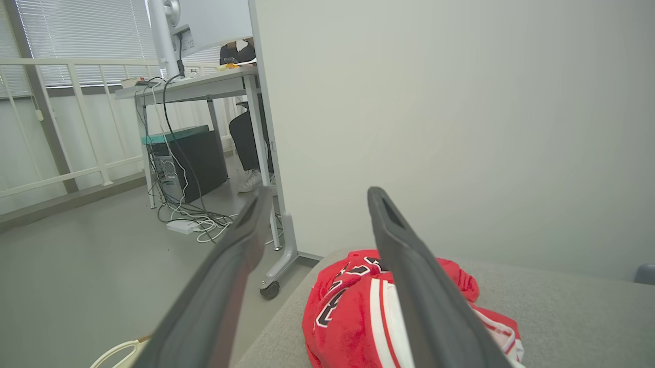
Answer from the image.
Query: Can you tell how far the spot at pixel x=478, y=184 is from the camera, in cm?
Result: Depth: 60.6 cm.
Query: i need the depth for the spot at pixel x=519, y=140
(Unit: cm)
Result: 54.2 cm from the camera.
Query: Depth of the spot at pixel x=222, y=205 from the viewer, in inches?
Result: Looks like 66.5 in.
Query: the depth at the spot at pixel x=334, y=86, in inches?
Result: It's roughly 27.3 in from the lens.
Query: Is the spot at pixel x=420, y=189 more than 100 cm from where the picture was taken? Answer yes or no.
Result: No
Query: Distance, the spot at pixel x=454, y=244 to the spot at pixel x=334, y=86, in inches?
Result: 21.4 in or so.
